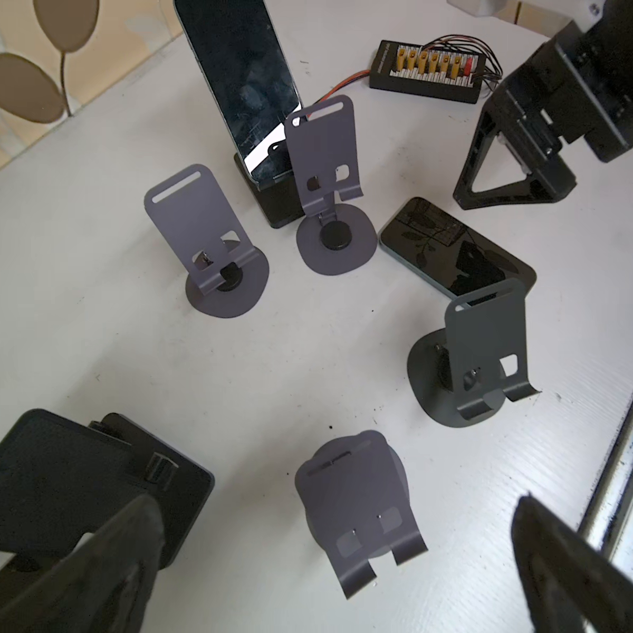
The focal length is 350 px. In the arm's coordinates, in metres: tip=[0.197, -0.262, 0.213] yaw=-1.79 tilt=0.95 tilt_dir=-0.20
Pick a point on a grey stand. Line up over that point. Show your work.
Grey stand: at (358, 504)
Going straight down, the gripper lands at: (345, 511)
Offset right in the picture: about 0.008 m
Offset up in the picture: about 0.004 m
Picture right, in the arm's axes = (cos(yaw), sin(yaw)) = (cos(-1.79), sin(-1.79)) = (-0.217, -0.976)
Picture up, in the arm's axes = (-sin(yaw), cos(yaw)) = (0.976, -0.217)
Move = offset right * picture right + offset up * picture up = 0.008 * (-0.217, -0.976) + 0.004 * (0.976, -0.217) = (0.002, -0.009) m
New position = tip + move = (0.197, -0.262) + (0.002, -0.009) = (0.199, -0.271) m
Length of the move = sqrt(0.002^2 + (-0.009)^2) = 0.009 m
Already lined up (within 0.02 m)? 0.009 < 0.02, so yes
